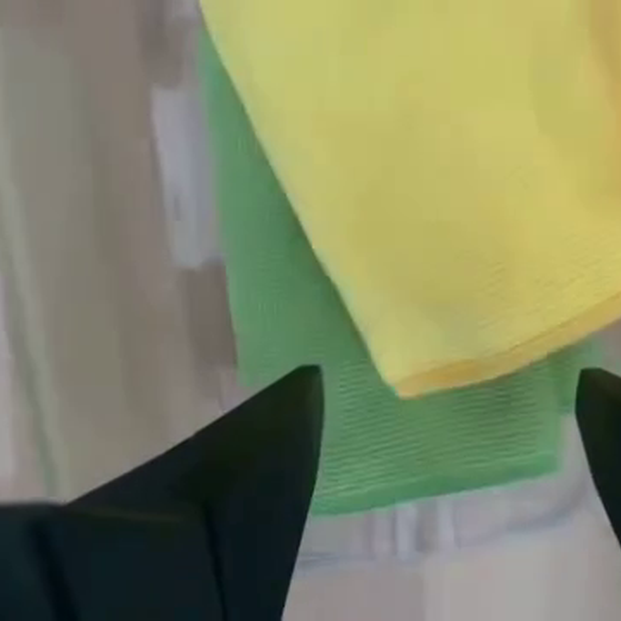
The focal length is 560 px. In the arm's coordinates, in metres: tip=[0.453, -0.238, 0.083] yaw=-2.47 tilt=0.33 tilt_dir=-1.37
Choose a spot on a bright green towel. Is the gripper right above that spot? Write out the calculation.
Bright green towel: at (359, 397)
Going straight down, the gripper lands at: (410, 369)
Error right in the image ≈ -0.012 m
Error up in the image ≈ -0.012 m
Image right, in the arm's axes = (cos(yaw), sin(yaw)) = (cos(-2.47), sin(-2.47)) = (-0.783, -0.622)
Image up, in the arm's axes = (-sin(yaw), cos(yaw)) = (0.622, -0.783)
Move = error right · image right + error up · image up = -0.012 · (-0.783, -0.622) + (-0.012) · (0.622, -0.783) = (0.002, 0.017) m
Goal = tip + move = (0.453, -0.238) + (0.002, 0.017) = (0.455, -0.221) m
Length of the move = √(0.002² + 0.017²) = 0.017 m
Lined up (within 0.02 m)? 0.017 < 0.02, so yes
